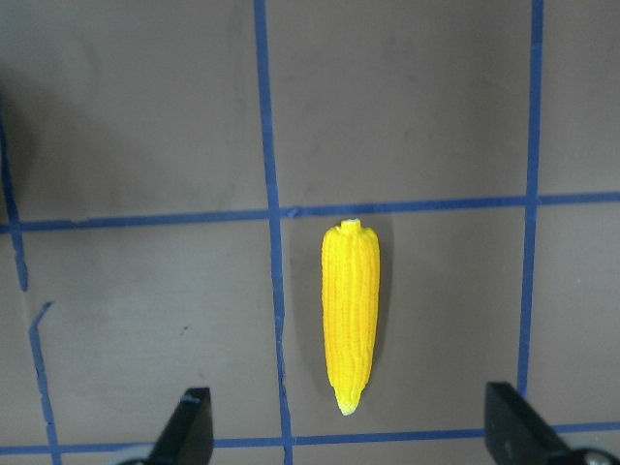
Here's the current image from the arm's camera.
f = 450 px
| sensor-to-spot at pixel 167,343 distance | 44.3 cm |
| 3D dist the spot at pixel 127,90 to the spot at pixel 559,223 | 40.9 cm |
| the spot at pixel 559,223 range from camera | 41.6 cm |
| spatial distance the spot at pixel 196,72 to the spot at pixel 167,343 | 25.8 cm |
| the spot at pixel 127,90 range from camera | 39.7 cm |
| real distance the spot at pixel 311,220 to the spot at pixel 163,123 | 15.9 cm |
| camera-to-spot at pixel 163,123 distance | 40.2 cm |
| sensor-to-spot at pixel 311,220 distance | 41.8 cm |
